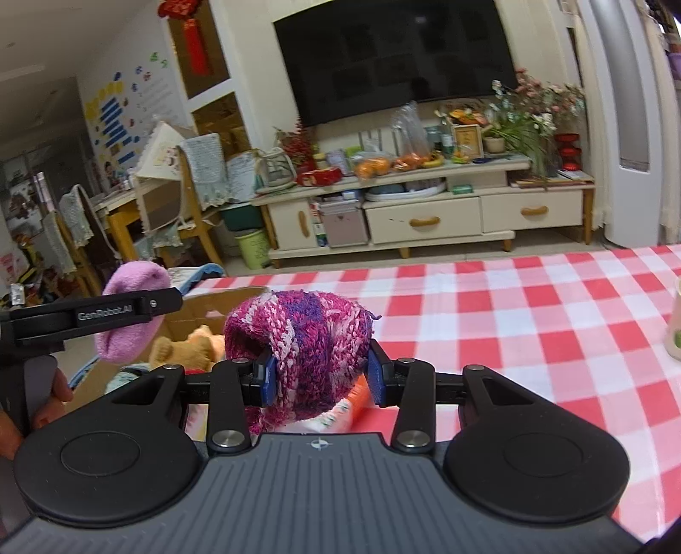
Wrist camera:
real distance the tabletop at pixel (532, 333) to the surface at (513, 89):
142 centimeters.
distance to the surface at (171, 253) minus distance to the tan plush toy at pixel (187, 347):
160 centimeters.
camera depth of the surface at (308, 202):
160 centimeters.
